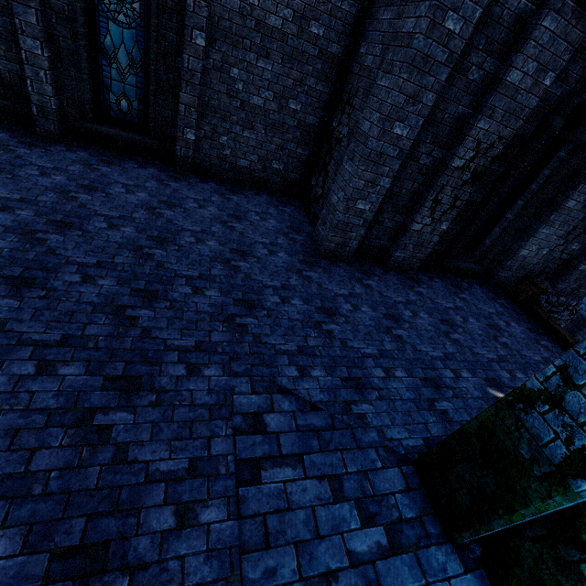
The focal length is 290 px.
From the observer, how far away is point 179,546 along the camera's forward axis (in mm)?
2426

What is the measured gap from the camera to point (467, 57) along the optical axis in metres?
4.98

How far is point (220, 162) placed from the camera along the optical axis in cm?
813

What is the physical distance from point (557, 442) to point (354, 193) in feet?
16.1

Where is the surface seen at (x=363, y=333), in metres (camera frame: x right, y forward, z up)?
(1.26, 5.27, -0.73)

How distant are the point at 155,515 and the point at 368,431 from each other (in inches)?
99.2

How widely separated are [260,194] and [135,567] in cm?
804

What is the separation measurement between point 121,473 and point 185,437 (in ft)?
1.99

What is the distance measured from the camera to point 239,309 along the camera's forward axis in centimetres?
473

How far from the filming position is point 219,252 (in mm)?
5738

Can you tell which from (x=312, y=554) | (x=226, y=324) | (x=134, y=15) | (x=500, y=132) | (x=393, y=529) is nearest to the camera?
(x=312, y=554)

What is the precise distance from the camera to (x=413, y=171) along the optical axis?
6.20m

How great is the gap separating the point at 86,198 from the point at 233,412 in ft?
16.8

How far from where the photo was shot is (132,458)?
9.11 ft

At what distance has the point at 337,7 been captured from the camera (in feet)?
21.3

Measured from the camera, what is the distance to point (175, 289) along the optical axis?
4.60m

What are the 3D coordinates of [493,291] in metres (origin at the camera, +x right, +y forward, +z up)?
(5.97, 8.70, 0.04)

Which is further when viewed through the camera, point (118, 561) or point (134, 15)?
point (134, 15)

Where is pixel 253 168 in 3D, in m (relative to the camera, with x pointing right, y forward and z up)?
(-1.14, 8.42, 3.57)

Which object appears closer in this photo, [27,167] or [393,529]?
[393,529]

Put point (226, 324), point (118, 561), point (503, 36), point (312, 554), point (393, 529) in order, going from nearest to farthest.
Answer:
point (118, 561), point (312, 554), point (393, 529), point (226, 324), point (503, 36)

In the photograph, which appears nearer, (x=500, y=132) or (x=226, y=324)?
(x=226, y=324)

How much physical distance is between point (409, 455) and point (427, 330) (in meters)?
2.92
